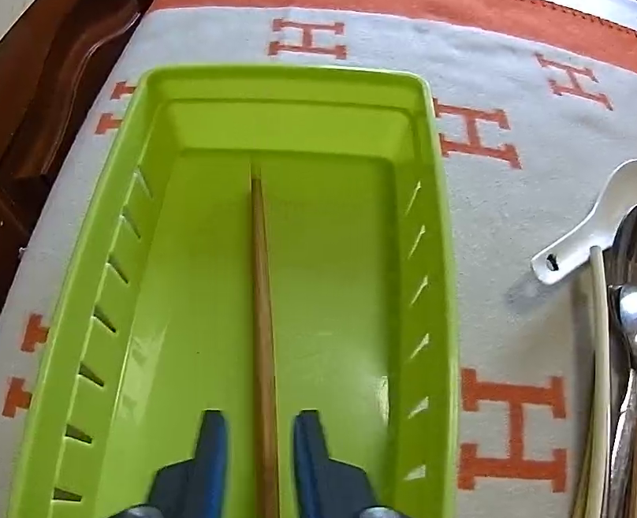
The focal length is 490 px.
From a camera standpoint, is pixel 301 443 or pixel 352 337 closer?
pixel 301 443

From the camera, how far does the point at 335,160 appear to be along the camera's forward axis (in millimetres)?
221

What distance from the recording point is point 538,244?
0.682 ft

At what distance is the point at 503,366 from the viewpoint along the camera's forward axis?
17.7cm

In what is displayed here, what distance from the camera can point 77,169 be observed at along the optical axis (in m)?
0.22

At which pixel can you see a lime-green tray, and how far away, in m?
[437, 244], 0.153 m

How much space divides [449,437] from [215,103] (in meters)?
0.16

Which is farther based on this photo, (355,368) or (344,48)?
(344,48)

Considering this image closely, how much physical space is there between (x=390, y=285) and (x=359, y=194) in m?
0.04

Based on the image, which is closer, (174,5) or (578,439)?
(578,439)

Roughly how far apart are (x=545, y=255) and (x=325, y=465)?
5.30 inches

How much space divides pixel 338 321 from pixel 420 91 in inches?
3.89

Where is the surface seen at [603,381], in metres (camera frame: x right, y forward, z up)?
(0.118, 0.168, -0.046)

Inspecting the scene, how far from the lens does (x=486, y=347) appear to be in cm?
18.1

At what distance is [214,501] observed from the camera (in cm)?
8.4

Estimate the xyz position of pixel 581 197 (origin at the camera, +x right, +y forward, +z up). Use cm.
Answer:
(13.7, 22.4, 3.4)

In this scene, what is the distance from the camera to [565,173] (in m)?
0.23

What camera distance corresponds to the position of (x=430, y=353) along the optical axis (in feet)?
0.47
